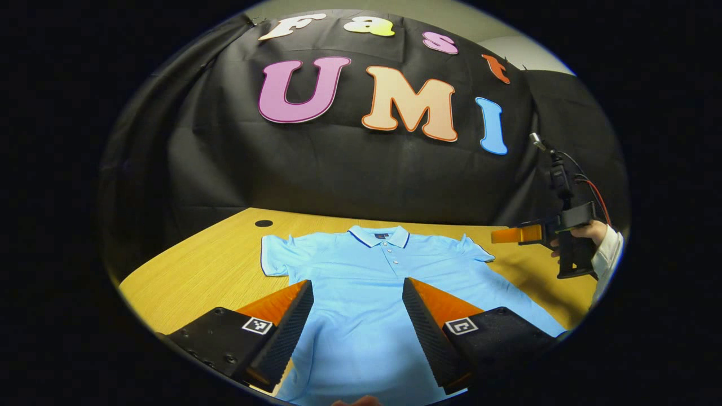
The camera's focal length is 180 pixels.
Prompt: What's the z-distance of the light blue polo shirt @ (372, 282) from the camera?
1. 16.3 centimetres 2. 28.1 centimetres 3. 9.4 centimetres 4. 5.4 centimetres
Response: 2

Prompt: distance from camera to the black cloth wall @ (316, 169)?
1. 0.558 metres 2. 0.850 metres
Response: 1

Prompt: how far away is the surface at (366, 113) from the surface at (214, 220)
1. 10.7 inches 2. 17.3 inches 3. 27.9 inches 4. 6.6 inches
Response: 3

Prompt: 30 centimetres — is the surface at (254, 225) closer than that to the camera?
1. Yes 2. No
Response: 2

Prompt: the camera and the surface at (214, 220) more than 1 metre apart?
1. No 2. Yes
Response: 1

